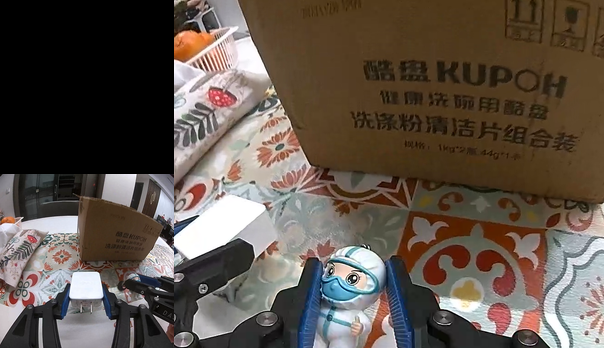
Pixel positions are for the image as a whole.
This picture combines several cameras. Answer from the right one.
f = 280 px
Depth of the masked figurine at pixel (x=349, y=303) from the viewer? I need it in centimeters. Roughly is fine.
11 centimeters.
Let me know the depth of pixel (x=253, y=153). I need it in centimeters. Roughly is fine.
26 centimeters.
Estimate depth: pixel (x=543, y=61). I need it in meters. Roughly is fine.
0.11 meters.
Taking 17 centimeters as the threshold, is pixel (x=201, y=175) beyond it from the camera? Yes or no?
Yes.
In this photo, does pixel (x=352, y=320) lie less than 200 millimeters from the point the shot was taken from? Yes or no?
Yes.
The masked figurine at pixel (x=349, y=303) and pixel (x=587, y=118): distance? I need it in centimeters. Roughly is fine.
15 centimeters.
